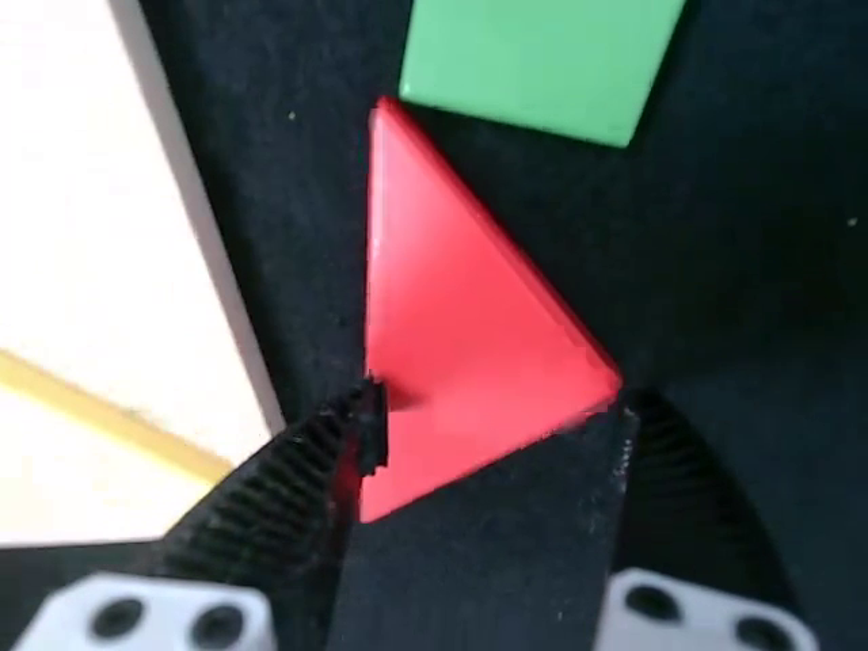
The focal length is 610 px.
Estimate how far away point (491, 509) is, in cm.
15.5
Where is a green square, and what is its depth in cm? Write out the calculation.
Location: (543, 61)
Opposite edges: (402, 73), (657, 73)
Size in the image = 657 - 402 = 255 px
Real size ≈ 3.6 cm
Distance from the camera = focal length · real size / size in the image = 610 · 3.6 / 255 = 8.6 cm
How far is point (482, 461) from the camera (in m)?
0.14
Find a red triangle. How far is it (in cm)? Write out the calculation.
Location: (461, 341)
Opposite edges: (366, 310), (574, 316)
Size in the image = √((574 - 366)² + (316 - 310)²) = 208 px
Real size ≈ 3.9 cm
Distance from the camera = focal length · real size / size in the image = 610 · 3.9 / 208 = 11.4 cm
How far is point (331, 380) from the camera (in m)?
0.13
